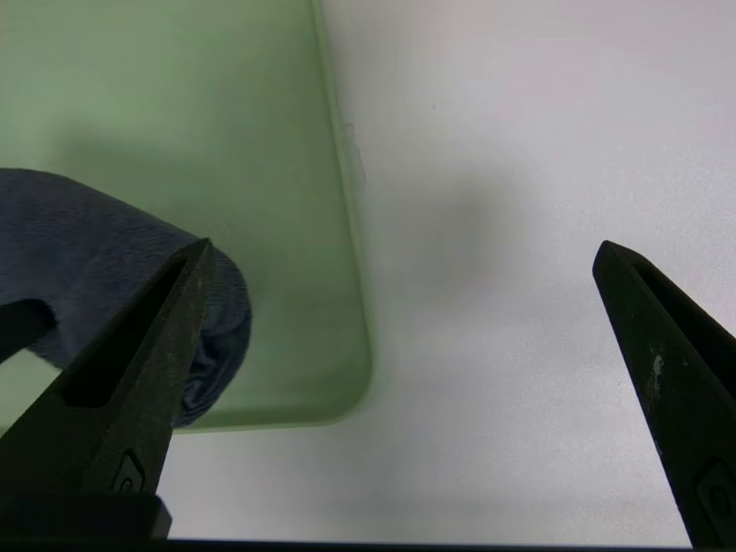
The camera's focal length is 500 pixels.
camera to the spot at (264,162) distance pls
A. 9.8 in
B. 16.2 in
A
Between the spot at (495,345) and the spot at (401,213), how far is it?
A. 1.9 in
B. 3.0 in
B
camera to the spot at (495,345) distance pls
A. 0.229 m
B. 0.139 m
A
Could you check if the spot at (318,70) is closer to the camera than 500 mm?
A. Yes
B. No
A
